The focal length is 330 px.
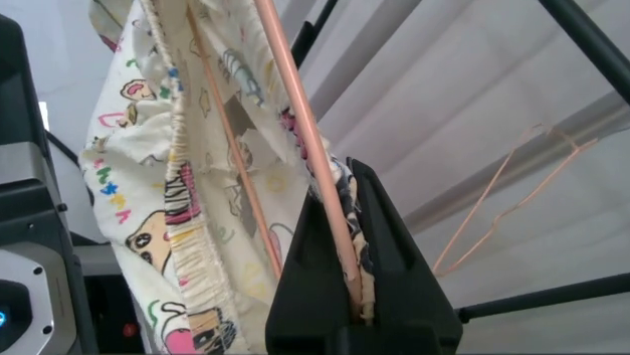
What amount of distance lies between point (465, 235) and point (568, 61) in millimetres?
501

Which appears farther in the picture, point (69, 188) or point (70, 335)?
point (69, 188)

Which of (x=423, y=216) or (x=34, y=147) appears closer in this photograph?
(x=34, y=147)

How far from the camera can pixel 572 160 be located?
722mm

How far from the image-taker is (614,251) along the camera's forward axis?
0.682 m

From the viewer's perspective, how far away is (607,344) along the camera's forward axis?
72.9 centimetres

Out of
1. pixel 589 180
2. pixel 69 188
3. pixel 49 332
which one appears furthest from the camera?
pixel 69 188

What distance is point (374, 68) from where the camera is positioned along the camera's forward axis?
1198mm

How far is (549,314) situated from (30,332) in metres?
1.012

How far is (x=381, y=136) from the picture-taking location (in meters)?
1.183

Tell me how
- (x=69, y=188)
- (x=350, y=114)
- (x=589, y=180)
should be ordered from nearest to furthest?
1. (x=589, y=180)
2. (x=69, y=188)
3. (x=350, y=114)

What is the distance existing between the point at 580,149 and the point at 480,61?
32.8cm

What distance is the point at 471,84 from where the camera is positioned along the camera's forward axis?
892mm

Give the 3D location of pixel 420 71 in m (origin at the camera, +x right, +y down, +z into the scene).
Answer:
(0.333, -0.334, 1.027)

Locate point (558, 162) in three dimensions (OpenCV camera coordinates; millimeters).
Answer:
(561, -35, 746)

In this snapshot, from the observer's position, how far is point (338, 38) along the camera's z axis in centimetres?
130.4

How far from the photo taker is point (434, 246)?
1.040 m

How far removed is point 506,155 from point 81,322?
917 millimetres

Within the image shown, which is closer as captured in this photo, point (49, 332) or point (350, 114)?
point (49, 332)

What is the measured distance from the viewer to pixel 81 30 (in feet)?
4.316

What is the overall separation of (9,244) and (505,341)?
1104 millimetres

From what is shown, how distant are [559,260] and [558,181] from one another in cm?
18.9

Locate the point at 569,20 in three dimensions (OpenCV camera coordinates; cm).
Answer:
(36.8, -22.7, 46.6)
